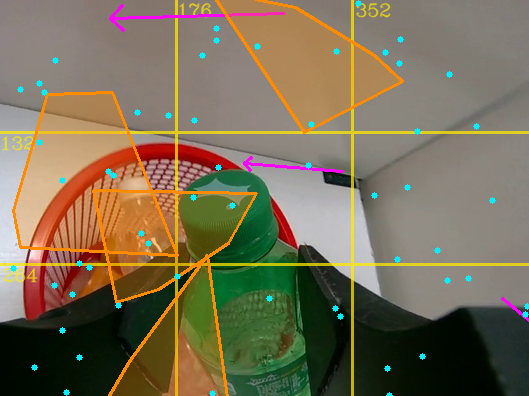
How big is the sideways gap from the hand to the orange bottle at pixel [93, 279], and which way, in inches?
left 7.4 inches
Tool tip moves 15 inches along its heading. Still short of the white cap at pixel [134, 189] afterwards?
no
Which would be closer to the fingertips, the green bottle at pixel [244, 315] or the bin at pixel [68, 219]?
the green bottle
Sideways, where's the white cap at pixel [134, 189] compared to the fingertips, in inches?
left 4.6 inches
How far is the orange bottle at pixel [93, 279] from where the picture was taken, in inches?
16.0 inches
